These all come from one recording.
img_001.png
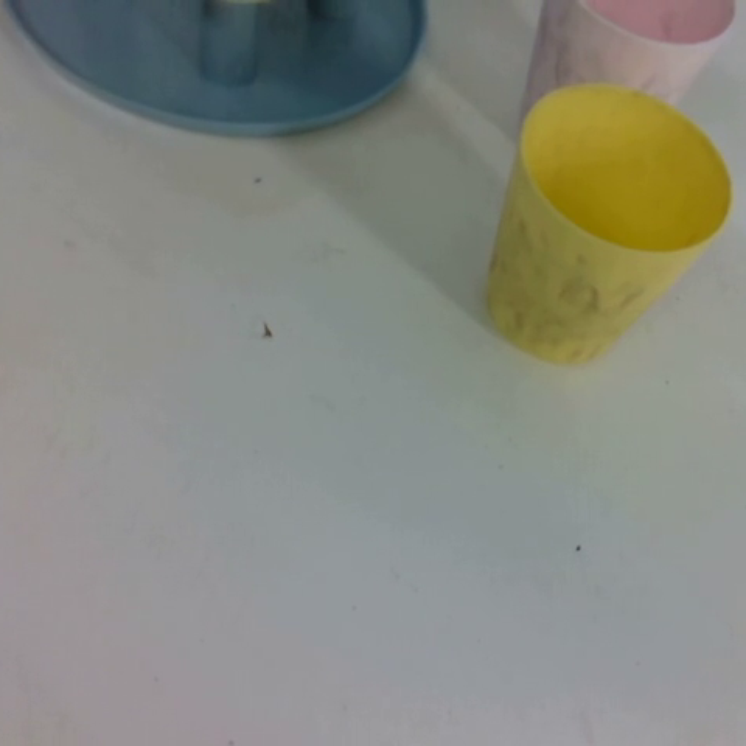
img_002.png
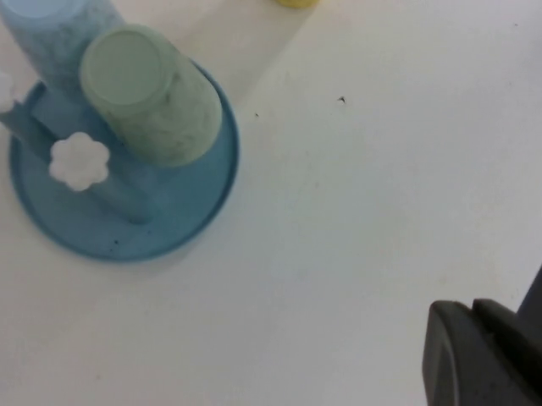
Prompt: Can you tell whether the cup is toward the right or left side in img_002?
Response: left

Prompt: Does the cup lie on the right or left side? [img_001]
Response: right

